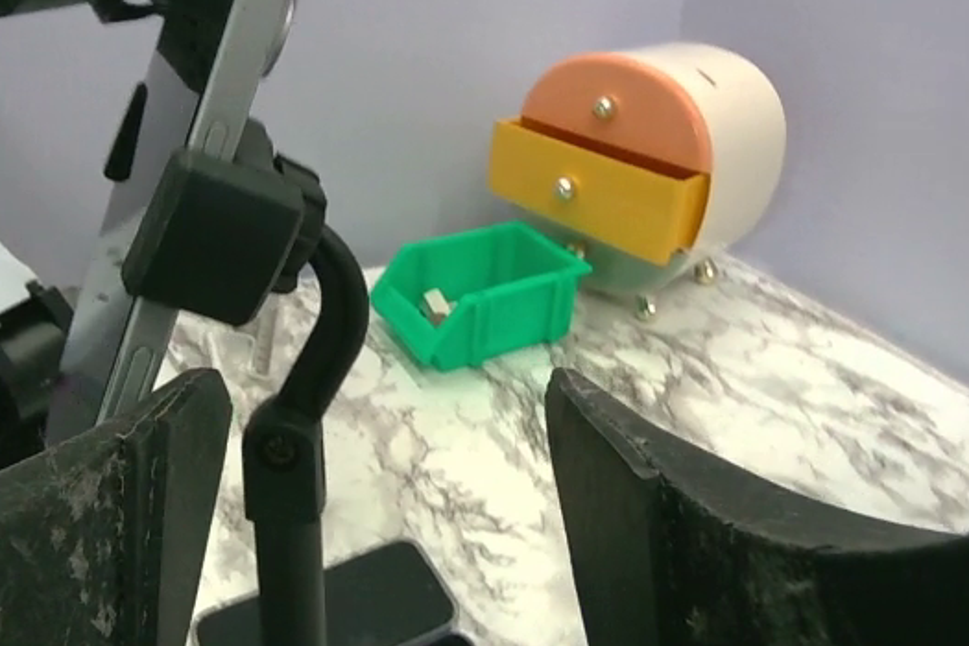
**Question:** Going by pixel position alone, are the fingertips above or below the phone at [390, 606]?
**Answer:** Above.

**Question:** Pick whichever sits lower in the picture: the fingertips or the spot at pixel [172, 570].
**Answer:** The spot at pixel [172, 570].

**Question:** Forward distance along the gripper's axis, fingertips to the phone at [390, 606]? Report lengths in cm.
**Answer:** 5.6 cm.

